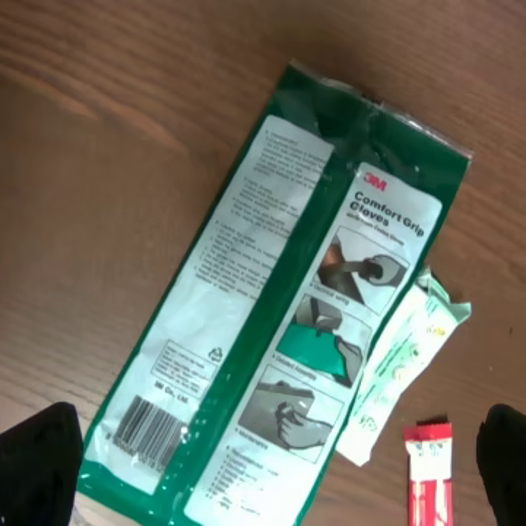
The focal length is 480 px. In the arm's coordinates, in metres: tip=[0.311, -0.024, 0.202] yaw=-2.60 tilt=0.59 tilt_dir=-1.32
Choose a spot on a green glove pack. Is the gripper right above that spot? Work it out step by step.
Green glove pack: at (219, 422)
Where the gripper would land: (211, 353)
Offset right in the image: about 0.006 m
Offset up in the image: about -0.040 m
Image right, in the arm's axes = (cos(yaw), sin(yaw)) = (cos(-2.60), sin(-2.60)) = (-0.857, -0.516)
Image up, in the arm's axes = (-sin(yaw), cos(yaw)) = (0.516, -0.857)
Move = offset right * image right + offset up * image up = 0.006 * (-0.857, -0.516) + (-0.040) * (0.516, -0.857) = (-0.026, 0.031) m
Goal = tip + move = (0.311, -0.024) + (-0.026, 0.031) = (0.285, 0.007) m
Length of the move = sqrt((-0.026)^2 + 0.031^2) = 0.040 m
Lined up (within 0.02 m)? 0.040 >= 0.02, so no
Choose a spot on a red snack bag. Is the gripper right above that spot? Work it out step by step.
Red snack bag: at (427, 439)
Where the gripper would land: (211, 353)
Offset right in the image: about 0.147 m
Offset up in the image: about -0.059 m
Image right, in the arm's axes = (cos(yaw), sin(yaw)) = (cos(-2.60), sin(-2.60)) = (-0.857, -0.516)
Image up, in the arm's axes = (-sin(yaw), cos(yaw)) = (0.516, -0.857)
Move = offset right * image right + offset up * image up = 0.147 * (-0.857, -0.516) + (-0.059) * (0.516, -0.857) = (-0.156, -0.025) m
Goal = tip + move = (0.311, -0.024) + (-0.156, -0.025) = (0.155, -0.049) m
Length of the move = sqrt((-0.156)^2 + (-0.025)^2) = 0.158 m
Lined up (within 0.02 m)? 0.158 >= 0.02, so no
